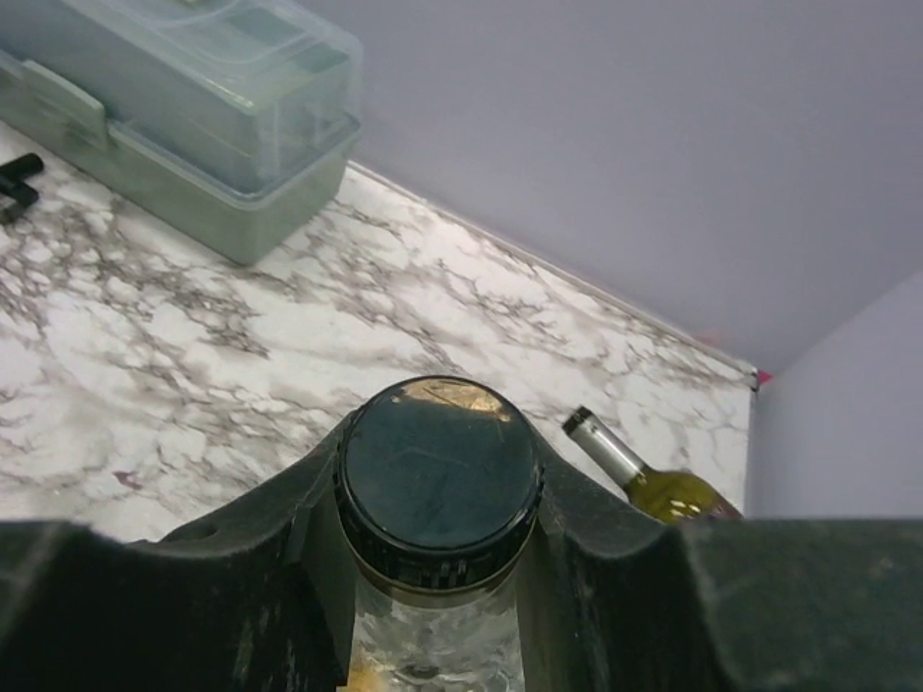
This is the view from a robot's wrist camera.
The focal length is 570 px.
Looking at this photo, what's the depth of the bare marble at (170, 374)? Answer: It's 543 millimeters away.
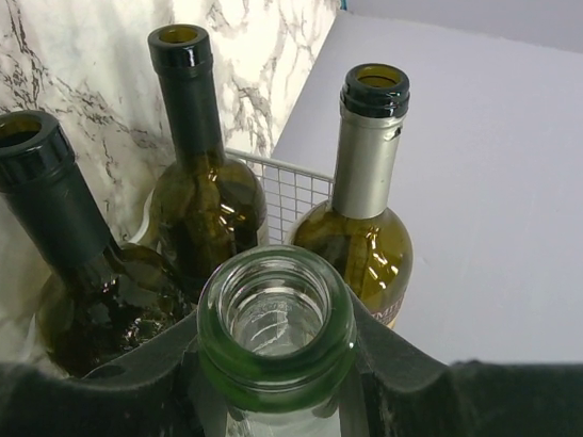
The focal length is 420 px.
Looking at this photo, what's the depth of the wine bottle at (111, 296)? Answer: It's 188 millimeters away.
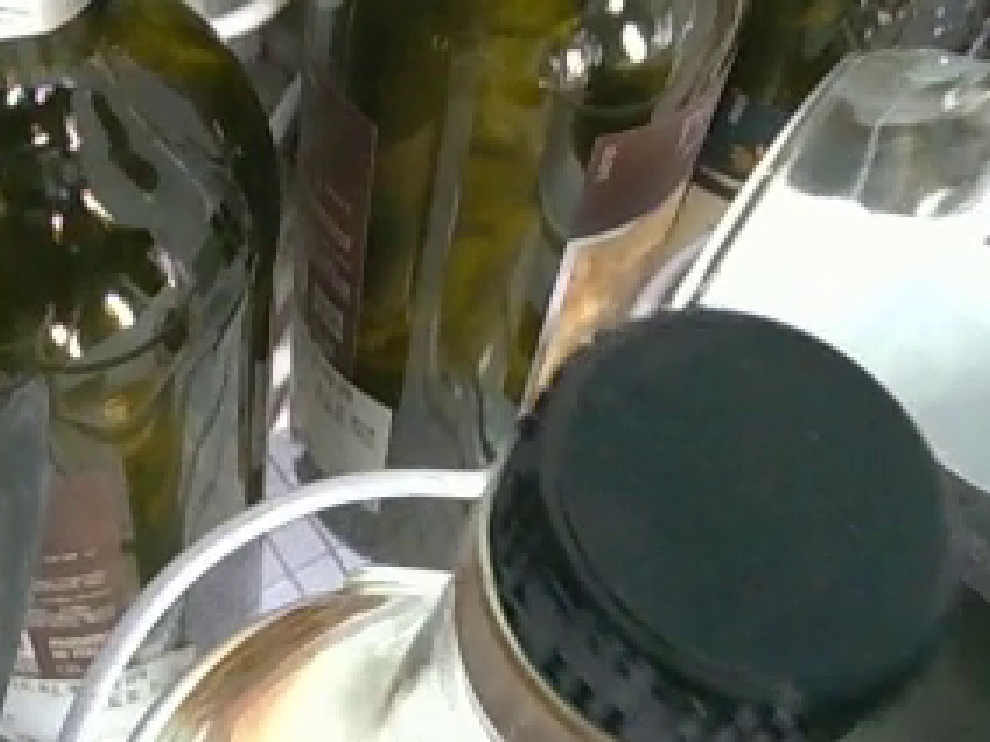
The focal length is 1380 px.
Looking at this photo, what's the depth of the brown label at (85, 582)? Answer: It's 219 millimeters away.
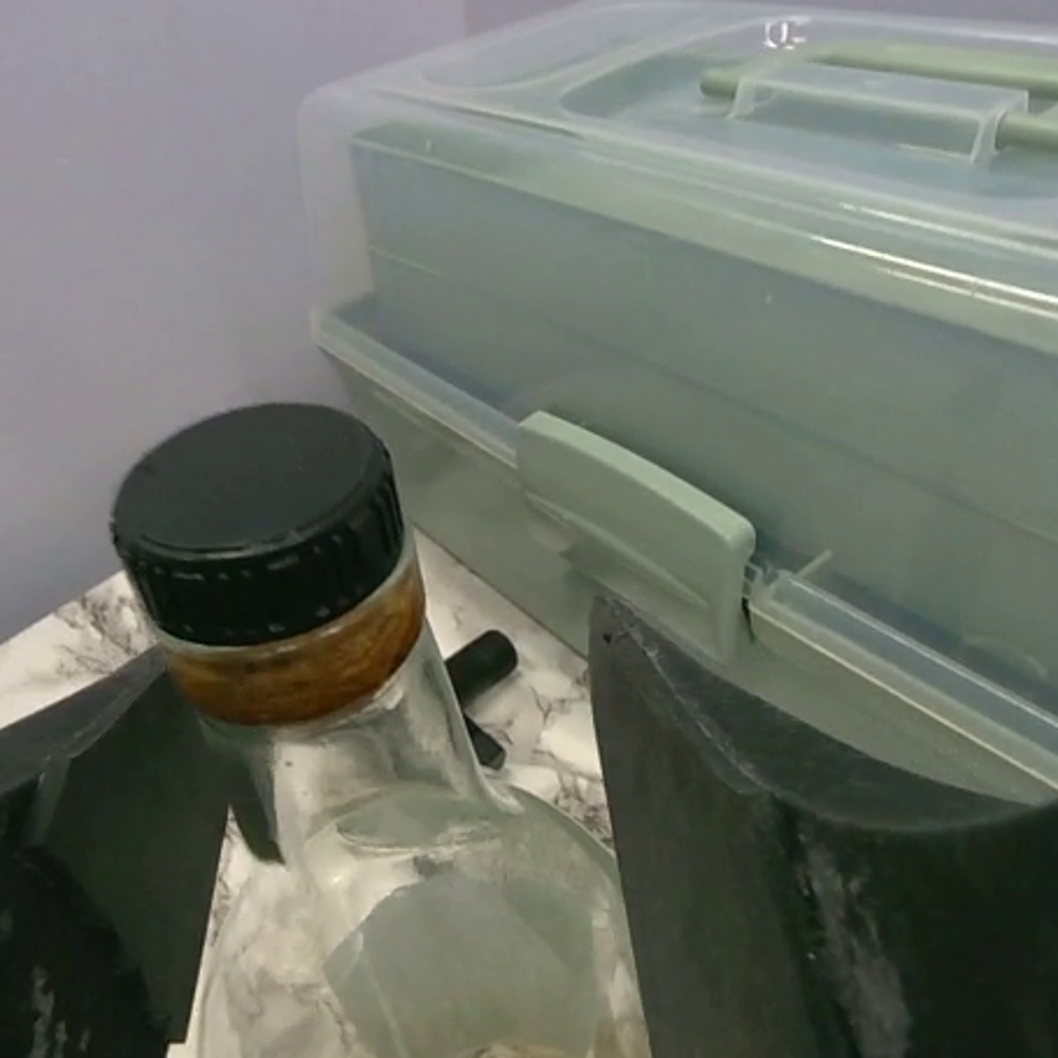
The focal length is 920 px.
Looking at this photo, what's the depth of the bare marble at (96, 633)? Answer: It's 449 millimeters away.
